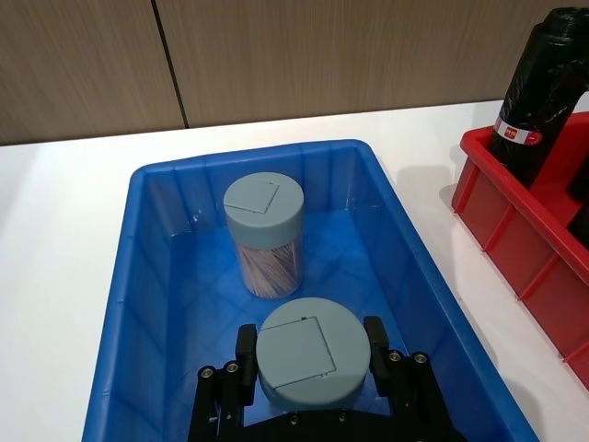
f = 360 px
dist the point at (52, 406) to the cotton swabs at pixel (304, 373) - 17.0cm
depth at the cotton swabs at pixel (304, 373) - 15.3cm
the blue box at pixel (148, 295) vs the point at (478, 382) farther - The blue box at pixel (148, 295)
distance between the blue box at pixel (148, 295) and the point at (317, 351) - 11.5cm
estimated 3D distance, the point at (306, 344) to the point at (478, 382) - 7.7cm
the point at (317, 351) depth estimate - 15.8cm
